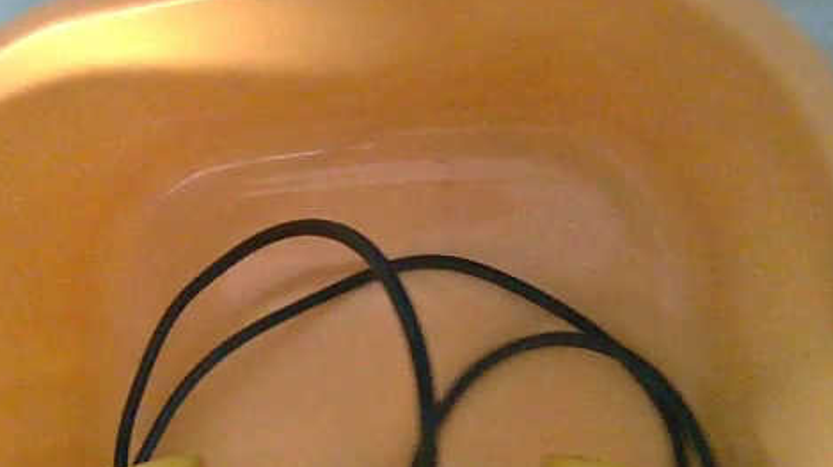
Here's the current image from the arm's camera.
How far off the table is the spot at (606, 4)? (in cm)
5.8 cm
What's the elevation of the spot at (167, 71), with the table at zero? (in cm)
4.7 cm
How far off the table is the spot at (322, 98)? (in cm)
2.7 cm
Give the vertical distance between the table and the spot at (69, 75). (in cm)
5.6 cm
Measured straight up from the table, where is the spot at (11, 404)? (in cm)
3.5 cm
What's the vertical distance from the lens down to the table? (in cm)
16.2 cm
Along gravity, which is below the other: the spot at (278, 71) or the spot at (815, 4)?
the spot at (815, 4)
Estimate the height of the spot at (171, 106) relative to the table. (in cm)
3.5 cm
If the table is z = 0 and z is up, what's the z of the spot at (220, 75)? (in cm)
4.2 cm
